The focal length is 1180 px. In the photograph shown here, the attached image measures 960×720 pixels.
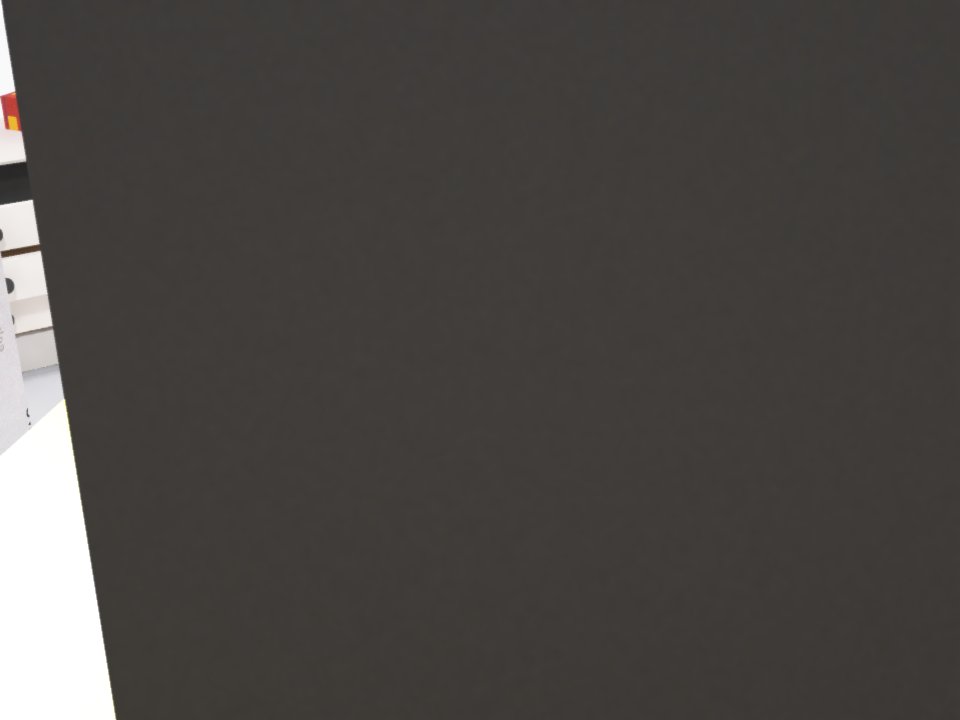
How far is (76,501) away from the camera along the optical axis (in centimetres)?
36.9

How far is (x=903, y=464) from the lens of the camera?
0.609 feet

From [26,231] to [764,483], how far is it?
198.0 centimetres

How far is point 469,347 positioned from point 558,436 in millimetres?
21

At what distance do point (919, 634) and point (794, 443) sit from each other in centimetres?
4.2

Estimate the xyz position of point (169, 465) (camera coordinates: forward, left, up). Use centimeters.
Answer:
(21.9, 5.8, -2.0)

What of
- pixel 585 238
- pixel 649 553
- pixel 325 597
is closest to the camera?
pixel 585 238

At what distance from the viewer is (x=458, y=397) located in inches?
7.81

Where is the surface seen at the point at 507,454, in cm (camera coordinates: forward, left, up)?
(20.1, -0.5, -1.6)

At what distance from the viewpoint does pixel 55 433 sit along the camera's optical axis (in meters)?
0.41

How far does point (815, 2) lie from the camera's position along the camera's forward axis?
0.520 ft

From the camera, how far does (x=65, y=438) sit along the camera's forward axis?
0.40 meters

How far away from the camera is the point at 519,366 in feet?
0.63

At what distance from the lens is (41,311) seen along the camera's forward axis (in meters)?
2.08

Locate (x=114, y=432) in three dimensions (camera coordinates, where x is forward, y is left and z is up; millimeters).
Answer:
(218, 68, -13)

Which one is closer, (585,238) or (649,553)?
(585,238)

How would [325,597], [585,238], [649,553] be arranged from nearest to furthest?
[585,238], [649,553], [325,597]

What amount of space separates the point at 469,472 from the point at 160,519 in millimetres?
64

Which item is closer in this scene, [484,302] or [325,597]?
[484,302]

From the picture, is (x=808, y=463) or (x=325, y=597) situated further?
(x=325, y=597)

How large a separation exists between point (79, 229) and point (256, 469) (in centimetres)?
5.2

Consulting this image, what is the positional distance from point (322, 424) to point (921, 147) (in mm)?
107

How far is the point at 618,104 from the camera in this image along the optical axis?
0.559 ft
